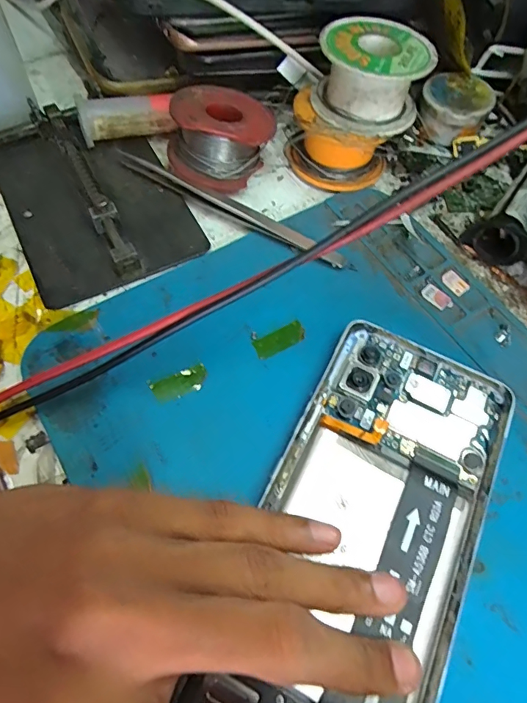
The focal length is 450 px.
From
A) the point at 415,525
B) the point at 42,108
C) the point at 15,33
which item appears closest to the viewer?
the point at 415,525

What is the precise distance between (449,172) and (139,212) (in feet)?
0.464

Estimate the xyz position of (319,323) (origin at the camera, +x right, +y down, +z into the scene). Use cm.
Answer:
(2.5, -1.2, 20.0)

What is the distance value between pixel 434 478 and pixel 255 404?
72 mm

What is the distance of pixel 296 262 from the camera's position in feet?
0.516

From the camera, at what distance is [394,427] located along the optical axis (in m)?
0.172

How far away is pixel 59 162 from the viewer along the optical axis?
0.759ft

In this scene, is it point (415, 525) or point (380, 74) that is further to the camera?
point (380, 74)

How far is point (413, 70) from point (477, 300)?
10.8 cm

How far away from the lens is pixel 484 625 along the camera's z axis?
14.9cm

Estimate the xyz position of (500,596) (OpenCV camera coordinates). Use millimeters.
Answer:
(82, 84, 154)

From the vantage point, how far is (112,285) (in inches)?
7.96

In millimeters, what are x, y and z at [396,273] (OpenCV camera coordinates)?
(64, -38, 215)

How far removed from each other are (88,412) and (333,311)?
11.2 centimetres

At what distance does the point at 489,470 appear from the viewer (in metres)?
0.166

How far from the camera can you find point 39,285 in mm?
199

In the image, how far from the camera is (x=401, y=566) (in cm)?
14.8

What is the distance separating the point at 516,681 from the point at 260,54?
0.962 feet

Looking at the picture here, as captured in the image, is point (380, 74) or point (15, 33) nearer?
point (380, 74)

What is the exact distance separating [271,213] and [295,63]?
0.091m

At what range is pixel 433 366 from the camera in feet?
0.609

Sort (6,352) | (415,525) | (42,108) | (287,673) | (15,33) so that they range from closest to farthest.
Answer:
(287,673) < (415,525) < (6,352) < (42,108) < (15,33)

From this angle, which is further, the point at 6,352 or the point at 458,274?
the point at 458,274
